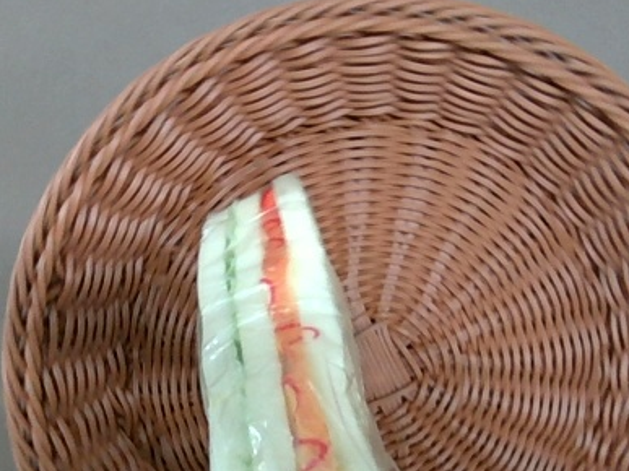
How far is the round wicker basket located at column 559, row 220 from the spot at pixel column 228, row 445? Answer: roughly 18.2 centimeters
Locate a sandwich and estimate the distance from the camera (centimetres). Answer: column 286, row 382, 19.4 centimeters
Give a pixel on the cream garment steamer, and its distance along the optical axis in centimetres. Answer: I can't see the cream garment steamer here.
